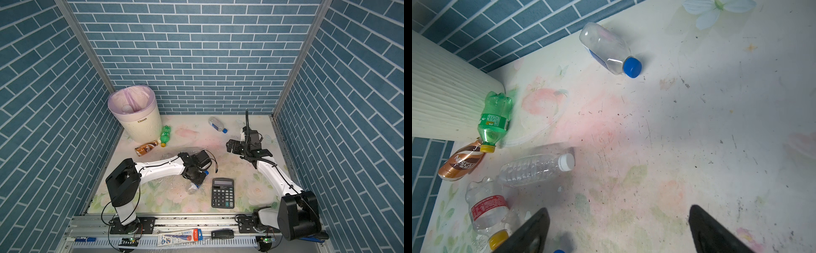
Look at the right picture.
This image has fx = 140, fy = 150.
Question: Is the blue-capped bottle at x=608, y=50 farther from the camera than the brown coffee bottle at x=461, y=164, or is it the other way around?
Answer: the brown coffee bottle

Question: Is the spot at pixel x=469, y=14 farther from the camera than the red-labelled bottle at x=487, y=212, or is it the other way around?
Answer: the spot at pixel x=469, y=14

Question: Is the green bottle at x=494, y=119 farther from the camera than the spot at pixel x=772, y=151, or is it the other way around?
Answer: the green bottle at x=494, y=119

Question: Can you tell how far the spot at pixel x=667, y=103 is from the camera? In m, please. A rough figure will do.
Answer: approximately 0.25 metres

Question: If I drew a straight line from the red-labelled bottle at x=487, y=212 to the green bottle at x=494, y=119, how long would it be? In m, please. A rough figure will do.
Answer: approximately 0.22 metres

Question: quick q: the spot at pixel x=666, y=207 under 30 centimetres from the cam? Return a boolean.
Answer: true

